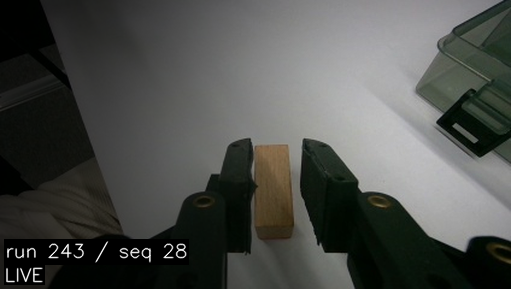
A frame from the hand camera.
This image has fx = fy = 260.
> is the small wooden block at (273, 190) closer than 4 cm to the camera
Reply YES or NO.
NO
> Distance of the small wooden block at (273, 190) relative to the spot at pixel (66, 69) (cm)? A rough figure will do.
around 18 cm
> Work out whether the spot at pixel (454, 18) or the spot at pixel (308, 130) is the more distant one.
the spot at pixel (454, 18)
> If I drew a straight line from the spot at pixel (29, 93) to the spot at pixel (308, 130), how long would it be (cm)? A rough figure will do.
around 145 cm
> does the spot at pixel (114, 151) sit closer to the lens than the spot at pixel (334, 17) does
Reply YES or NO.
YES
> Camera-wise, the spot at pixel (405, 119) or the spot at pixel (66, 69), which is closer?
the spot at pixel (405, 119)
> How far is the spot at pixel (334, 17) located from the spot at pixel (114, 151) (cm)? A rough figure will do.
around 18 cm
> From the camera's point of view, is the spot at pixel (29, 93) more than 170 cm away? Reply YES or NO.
NO
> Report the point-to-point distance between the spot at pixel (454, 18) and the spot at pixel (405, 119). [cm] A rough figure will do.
around 11 cm
